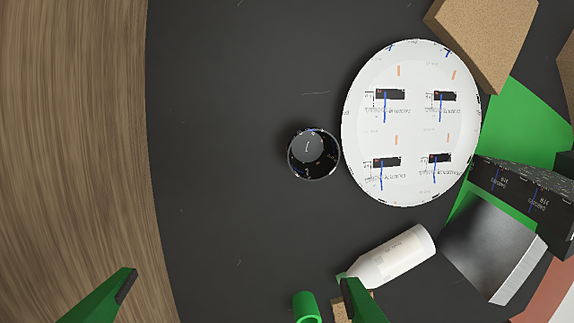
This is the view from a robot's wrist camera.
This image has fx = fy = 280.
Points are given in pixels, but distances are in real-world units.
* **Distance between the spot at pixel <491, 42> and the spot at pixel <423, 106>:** 13 centimetres
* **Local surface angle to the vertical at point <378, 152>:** 90 deg
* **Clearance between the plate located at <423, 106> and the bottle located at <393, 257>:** 3 centimetres
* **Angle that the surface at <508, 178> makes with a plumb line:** 0 deg
